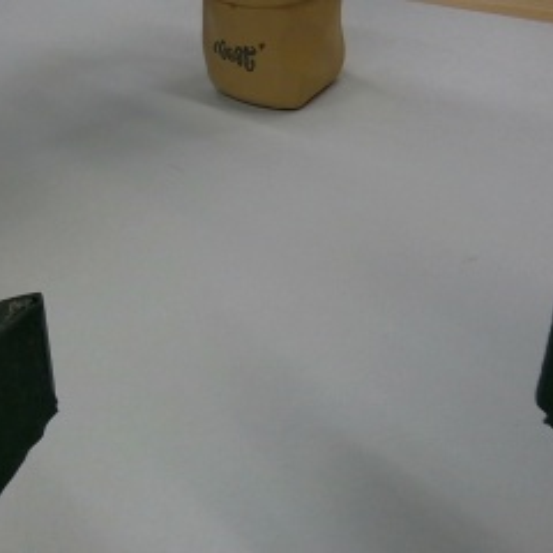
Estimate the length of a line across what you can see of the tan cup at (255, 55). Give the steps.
Actual size ≈ 8.2 cm
Opposite edges: (203, 55), (344, 55)
Size in the image = 344 - 203 = 141 px
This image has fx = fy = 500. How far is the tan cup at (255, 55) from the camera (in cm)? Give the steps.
Distance from the camera = focal length × actual size / size in the image = 500 × 8.2 / 141 = 29.1 cm
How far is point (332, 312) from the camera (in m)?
0.186
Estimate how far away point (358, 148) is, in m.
0.256
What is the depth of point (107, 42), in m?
0.410
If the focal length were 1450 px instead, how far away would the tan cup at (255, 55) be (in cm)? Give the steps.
Distance from the camera = focal length × actual size / size in the image = 1450 × 8.2 / 141 = 84.3 cm
